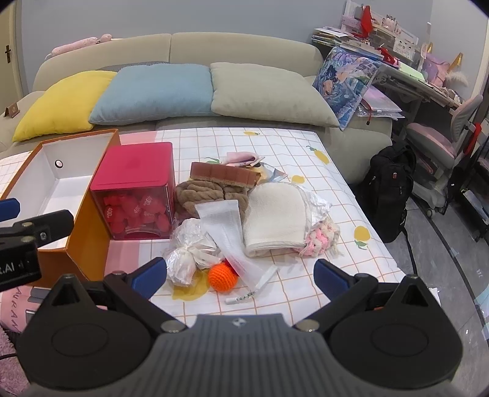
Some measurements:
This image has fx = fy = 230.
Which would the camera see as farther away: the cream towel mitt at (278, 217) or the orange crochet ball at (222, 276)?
It would be the cream towel mitt.
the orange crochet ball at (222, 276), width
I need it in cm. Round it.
About 4 centimeters.
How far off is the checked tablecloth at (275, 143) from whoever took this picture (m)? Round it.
The camera is 0.63 meters from the checked tablecloth at (275, 143).
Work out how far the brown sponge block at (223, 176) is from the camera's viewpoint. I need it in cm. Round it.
That's 40 centimeters.
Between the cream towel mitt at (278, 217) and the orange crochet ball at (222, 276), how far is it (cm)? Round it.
That's roughly 14 centimeters.
